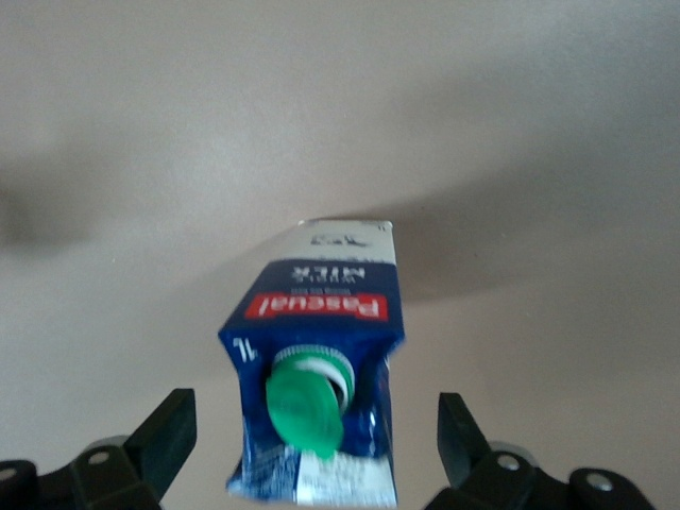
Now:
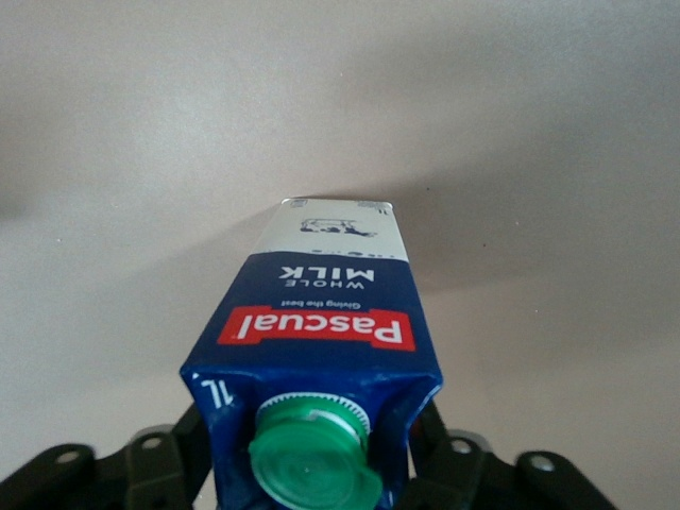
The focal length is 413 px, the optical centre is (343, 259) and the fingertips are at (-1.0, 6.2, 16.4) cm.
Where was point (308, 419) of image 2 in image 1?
[308, 362]
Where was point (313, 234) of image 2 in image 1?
[321, 246]
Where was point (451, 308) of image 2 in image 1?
[448, 313]
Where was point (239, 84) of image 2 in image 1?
[261, 127]
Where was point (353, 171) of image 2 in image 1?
[357, 195]
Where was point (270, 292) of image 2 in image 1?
[283, 284]
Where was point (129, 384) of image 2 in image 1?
[168, 387]
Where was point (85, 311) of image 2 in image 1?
[133, 322]
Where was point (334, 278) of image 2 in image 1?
[333, 275]
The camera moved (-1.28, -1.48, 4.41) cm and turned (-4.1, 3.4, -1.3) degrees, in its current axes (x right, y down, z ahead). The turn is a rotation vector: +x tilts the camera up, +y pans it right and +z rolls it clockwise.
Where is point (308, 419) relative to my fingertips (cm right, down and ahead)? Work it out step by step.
Same point in image 1: (308, 362)
Lens distortion: small
With the camera's turn undone = (308, 362) rotated by (4.1, -3.4, 1.3) degrees = (282, 331)
Parallax in y = 331 − 419 = -88 px
Pixels from centre = 331 − 259 = 72 px
Depth = (focal length × move down − pixels from centre × move ahead) ÷ parallax = (413 × (-1.48) − 72 × 4.41) ÷ (-88) = (-611.24 − 317.52) ÷ (-88) = -928.76 ÷ (-88) = 10.6 cm
Right of the camera = (x − centre x) × depth ÷ focal length = (308 − 343) × 10.6 ÷ 413 = -0.9 cm
Down from the camera = (y − centre y) × depth ÷ focal length = (419 − 259) × 10.6 ÷ 413 = 4.1 cm
Offset = (right, down, depth) − fingertips = (-0.9, 4.1, 10.6) − (-1.0, 6.2, 16.4) = (0.1, -2.1, -5.8) cm
Between the fingers? no
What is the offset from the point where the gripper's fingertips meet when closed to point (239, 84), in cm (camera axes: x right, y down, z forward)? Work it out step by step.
Same point in image 1: (261, 127)
Lens distortion: small
With the camera's turn undone = (261, 127) rotated by (4.1, -3.4, 1.3) degrees = (236, 89)
Parallax in y = 89 − 84 = 5 px, too small to triangulate
Estimated depth ≈ 25.3 cm
Right of the camera = (x − centre x) × depth ÷ focal length = (239 − 343) × 25.3 ÷ 413 = -6.4 cm
Down from the camera = (y − centre y) × depth ÷ focal length = (84 − 259) × 25.3 ÷ 413 = -10.7 cm
Offset = (right, down, depth) − fingertips = (-6.4, -10.7, 25.3) − (-1.0, 6.2, 16.4) = (-5.4, -16.9, 8.9) cm
Between the fingers? no
